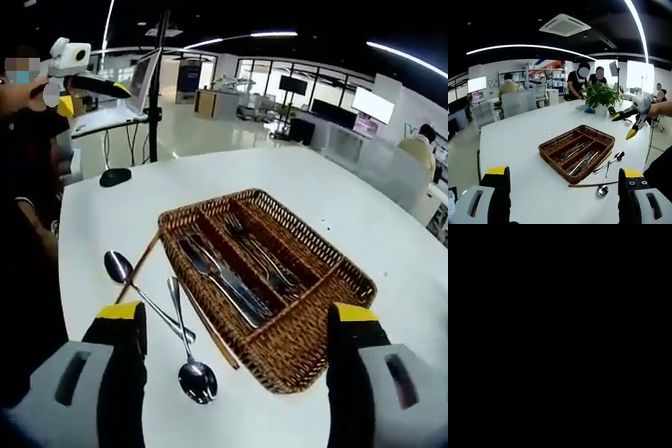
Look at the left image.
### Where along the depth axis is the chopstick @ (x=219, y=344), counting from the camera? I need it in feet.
0.8 ft

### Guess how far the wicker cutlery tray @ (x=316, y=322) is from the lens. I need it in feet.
0.9 ft

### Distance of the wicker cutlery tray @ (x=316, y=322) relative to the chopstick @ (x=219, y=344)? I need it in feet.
0.5 ft

